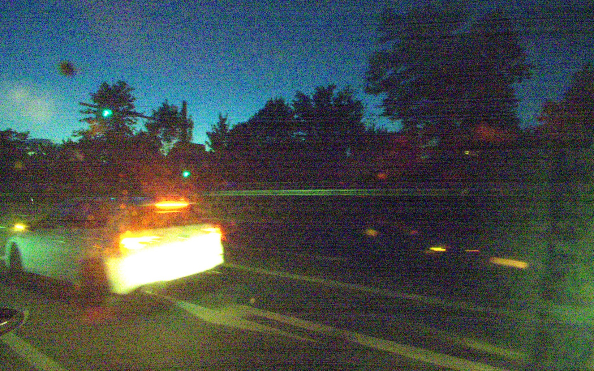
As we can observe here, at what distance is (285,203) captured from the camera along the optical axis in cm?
1728

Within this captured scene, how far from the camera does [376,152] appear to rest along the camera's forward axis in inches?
1464

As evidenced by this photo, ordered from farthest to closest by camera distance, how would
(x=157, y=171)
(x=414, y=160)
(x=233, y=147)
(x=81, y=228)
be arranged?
1. (x=157, y=171)
2. (x=233, y=147)
3. (x=414, y=160)
4. (x=81, y=228)

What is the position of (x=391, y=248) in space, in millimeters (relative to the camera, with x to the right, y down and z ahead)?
(2660, 1557, 8549)

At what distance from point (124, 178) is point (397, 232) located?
2913 centimetres

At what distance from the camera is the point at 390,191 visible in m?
14.0

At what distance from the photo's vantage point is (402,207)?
44.6 feet

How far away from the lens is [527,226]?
1049cm

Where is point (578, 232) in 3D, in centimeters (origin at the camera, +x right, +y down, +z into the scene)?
(886, 126, 956)

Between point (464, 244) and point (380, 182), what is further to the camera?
point (380, 182)

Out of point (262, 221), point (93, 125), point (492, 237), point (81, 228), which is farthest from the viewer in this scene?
point (93, 125)

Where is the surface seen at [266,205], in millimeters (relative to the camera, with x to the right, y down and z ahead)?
(-1748, 779, 17373)

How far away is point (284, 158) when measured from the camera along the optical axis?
151 ft

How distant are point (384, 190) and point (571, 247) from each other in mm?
6722

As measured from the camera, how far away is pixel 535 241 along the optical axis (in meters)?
9.75

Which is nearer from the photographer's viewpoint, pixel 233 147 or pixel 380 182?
pixel 380 182

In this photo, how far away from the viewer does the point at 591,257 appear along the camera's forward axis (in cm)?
754

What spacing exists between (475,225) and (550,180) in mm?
5426

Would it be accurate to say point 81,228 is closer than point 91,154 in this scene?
Yes

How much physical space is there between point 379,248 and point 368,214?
5389 mm

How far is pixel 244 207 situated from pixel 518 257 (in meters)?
13.7

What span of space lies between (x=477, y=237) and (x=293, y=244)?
21.4 ft

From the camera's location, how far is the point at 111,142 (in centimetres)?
3301
